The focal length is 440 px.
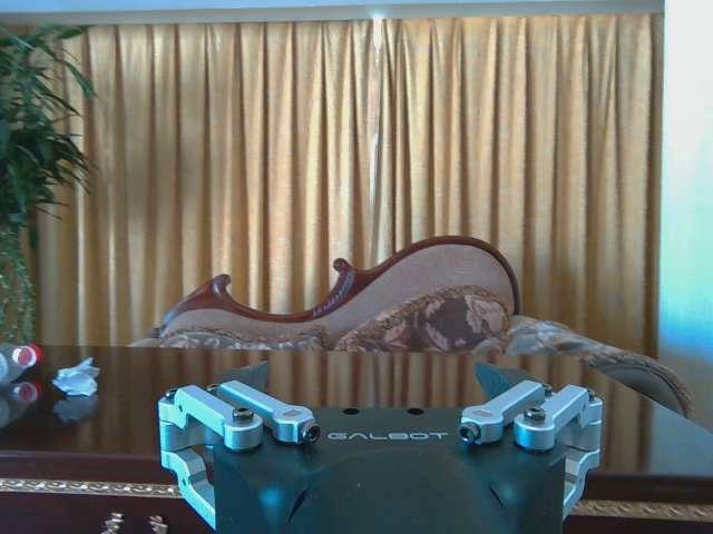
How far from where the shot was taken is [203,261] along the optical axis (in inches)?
101.55

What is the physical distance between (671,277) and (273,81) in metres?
2.287

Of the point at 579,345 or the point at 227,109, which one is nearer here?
the point at 579,345

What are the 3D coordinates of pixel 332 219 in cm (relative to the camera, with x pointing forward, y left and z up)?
(251.8, 11.6, 28.7)

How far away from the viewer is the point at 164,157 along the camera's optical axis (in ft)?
8.359

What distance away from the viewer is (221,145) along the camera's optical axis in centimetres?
253.7

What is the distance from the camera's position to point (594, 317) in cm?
248.2

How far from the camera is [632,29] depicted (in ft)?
8.034

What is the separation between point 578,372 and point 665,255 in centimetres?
174.8

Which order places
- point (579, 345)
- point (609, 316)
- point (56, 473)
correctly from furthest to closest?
point (609, 316) > point (579, 345) > point (56, 473)

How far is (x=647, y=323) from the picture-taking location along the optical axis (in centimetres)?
243.6

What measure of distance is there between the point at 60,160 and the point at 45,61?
480 millimetres

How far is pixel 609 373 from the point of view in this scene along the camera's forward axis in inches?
42.82

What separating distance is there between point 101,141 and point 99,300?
944mm

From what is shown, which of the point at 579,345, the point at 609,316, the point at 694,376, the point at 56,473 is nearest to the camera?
the point at 56,473

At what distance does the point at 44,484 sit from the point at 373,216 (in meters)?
2.177

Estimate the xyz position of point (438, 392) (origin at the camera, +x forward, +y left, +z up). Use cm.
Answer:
(58.2, -11.4, -16.5)

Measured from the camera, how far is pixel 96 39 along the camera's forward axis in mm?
2527

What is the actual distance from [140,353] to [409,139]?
2075 millimetres

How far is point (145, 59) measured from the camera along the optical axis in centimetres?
253.1

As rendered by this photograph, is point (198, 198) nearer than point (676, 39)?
No

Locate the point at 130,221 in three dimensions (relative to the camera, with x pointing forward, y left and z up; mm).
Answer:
(2568, 1315, 282)

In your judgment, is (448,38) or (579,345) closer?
(579,345)
